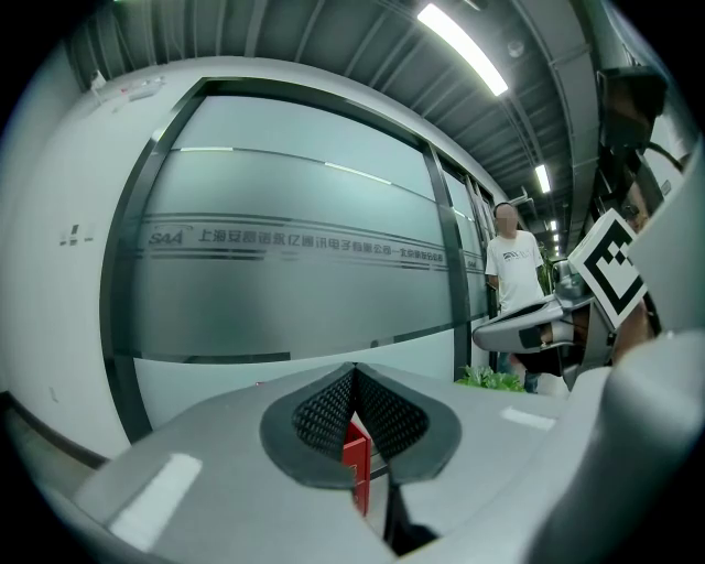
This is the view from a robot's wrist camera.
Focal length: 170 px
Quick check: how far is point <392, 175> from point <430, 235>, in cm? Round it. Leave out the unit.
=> 53
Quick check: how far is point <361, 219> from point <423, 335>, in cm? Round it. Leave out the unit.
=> 82
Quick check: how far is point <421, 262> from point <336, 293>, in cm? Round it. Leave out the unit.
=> 65
